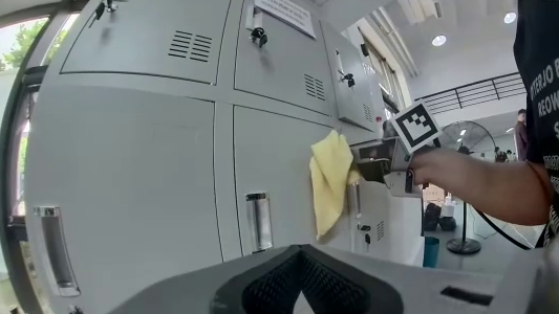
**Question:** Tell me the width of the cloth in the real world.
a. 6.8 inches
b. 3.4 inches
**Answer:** b

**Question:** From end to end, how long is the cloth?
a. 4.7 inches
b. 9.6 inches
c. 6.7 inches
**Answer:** c

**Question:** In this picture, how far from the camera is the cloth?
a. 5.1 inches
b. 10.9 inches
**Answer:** b

